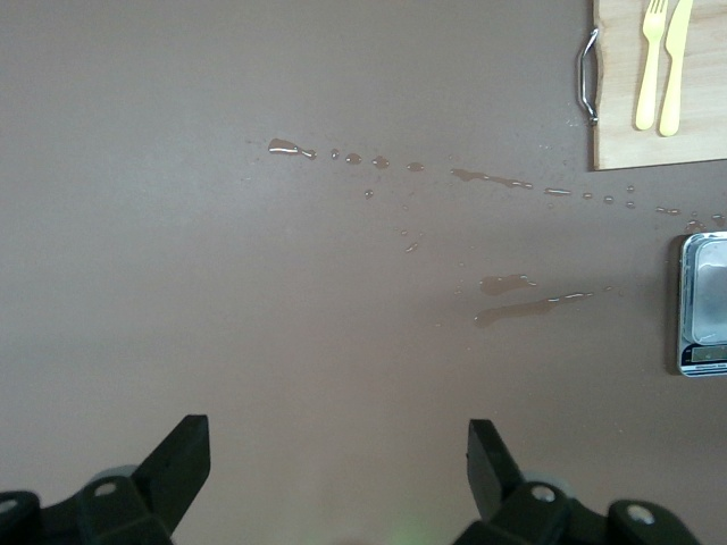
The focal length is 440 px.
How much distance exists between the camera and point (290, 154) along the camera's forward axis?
23.20 inches

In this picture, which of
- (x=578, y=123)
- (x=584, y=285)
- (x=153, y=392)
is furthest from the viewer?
(x=153, y=392)

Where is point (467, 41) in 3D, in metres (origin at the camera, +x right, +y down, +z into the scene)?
(0.128, -0.302, 0.559)

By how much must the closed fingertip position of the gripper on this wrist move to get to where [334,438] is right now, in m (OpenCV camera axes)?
(-0.039, 0.182, 0.500)

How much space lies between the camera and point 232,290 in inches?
24.60

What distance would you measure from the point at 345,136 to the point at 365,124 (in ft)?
0.099

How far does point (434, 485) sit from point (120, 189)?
0.629 m

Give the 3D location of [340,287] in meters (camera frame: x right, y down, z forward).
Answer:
(-0.038, 0.015, 0.622)

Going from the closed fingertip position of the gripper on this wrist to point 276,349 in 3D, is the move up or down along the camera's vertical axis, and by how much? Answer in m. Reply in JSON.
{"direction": "down", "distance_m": 0.042}

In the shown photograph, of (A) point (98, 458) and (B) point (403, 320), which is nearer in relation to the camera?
(B) point (403, 320)

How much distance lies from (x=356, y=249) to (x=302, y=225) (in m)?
0.080

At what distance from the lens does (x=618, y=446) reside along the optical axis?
65.8 cm

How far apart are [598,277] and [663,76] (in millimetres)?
265

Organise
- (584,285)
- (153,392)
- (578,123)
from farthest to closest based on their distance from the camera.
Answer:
1. (153,392)
2. (584,285)
3. (578,123)

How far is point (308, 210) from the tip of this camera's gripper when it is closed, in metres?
0.470

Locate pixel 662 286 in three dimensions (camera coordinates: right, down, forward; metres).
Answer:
(0.415, 0.013, 0.613)

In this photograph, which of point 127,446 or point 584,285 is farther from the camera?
point 127,446

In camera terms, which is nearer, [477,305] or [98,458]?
[477,305]

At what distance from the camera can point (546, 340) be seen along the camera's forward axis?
63.1 centimetres

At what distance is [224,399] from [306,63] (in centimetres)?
48.7

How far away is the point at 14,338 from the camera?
642 millimetres

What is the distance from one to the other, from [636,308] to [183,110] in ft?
2.233

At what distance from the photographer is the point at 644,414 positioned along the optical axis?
649 mm

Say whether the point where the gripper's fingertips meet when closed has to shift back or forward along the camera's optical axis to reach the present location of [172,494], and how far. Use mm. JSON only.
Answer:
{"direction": "back", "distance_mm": 39}

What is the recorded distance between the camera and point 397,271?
24.25 inches

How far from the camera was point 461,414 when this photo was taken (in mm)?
654

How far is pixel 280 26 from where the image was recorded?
560 millimetres
